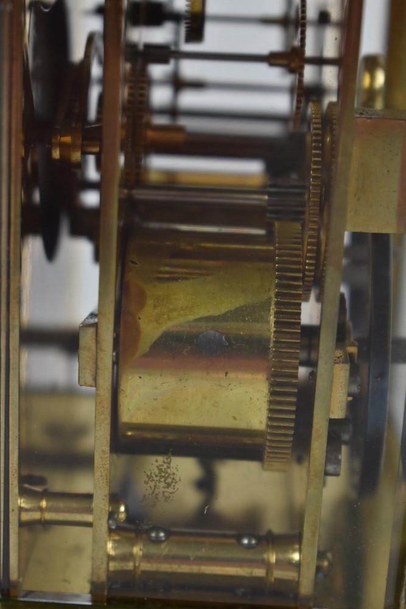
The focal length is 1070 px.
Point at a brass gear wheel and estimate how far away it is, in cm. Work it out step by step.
Position in the image: (285, 346)
Edges: (277, 470), (290, 223)
Size in the image = √((290 − 277)² + (470 − 223)²) = 247 px
Physical size ≈ 4.2 cm
Distance from the camera = focal length × physical size / size in the image = 1070 × 4.2 / 247 = 18.2 cm
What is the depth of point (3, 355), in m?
0.18
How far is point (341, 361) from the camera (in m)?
0.18
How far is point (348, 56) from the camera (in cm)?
16.4
